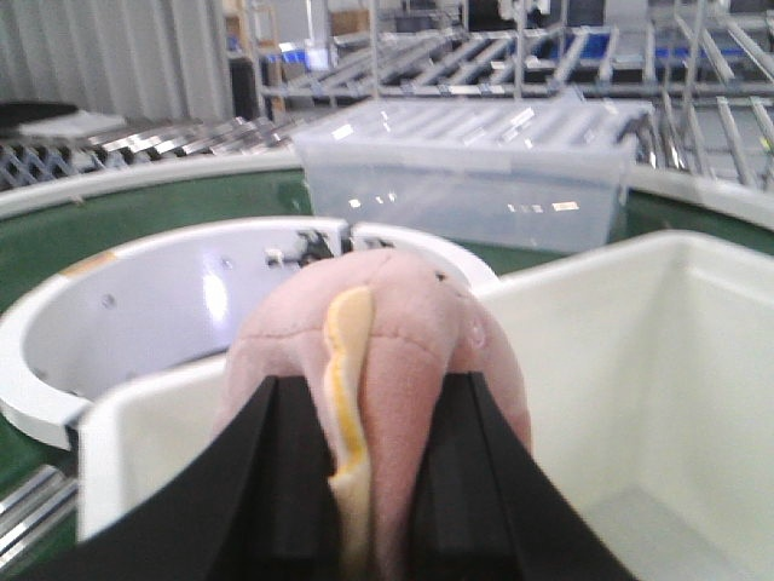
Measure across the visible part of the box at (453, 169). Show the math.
True size ≈ 54.5 cm
Opposite edges: (304, 162), (625, 178)
Apparent size = √((625 - 304)² + (178 - 162)²) = 321 px
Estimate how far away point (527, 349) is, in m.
0.378
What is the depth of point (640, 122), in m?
0.963
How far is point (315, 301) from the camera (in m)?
0.117
